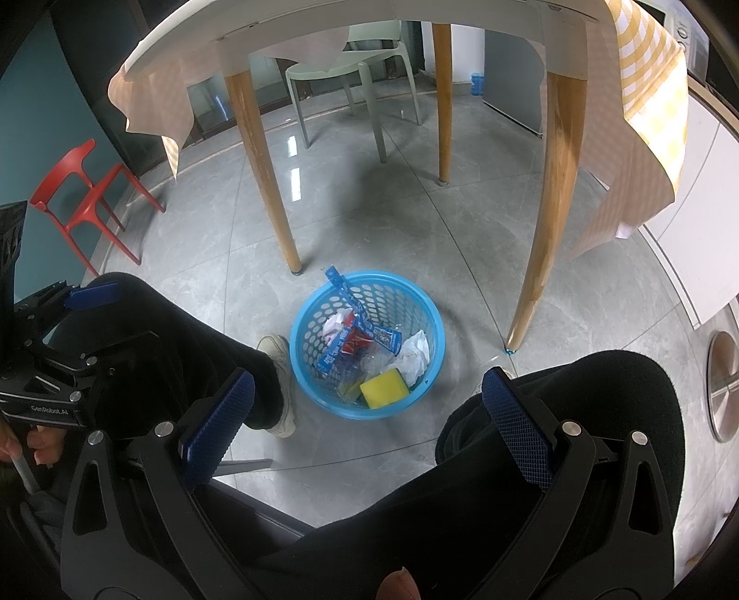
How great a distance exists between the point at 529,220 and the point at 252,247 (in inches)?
37.71

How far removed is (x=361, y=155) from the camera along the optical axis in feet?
3.625

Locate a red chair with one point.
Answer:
(62, 174)

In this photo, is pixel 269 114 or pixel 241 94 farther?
pixel 269 114

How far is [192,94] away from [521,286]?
7.842 feet

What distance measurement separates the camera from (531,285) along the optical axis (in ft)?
1.444

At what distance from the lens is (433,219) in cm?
86.9

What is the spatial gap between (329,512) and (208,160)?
182.6 cm

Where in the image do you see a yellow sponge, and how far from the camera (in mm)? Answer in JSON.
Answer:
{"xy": [383, 389], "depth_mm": 558}

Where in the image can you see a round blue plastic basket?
(424, 386)

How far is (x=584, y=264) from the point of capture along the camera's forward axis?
69.8cm

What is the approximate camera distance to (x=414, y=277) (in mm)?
780

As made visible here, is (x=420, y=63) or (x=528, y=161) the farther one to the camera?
(x=420, y=63)

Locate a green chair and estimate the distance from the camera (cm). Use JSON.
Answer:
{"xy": [350, 69], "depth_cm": 77.5}

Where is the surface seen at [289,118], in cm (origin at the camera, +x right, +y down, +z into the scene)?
(-49.1, -109.3, 147.2)

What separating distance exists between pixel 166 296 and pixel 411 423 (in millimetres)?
972

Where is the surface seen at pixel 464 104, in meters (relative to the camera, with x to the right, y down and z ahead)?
(0.540, -1.077, 1.274)

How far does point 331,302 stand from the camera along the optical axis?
0.587 meters

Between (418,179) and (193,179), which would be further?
(193,179)

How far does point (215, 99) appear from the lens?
1525 mm

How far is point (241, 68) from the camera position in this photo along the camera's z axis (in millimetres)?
325
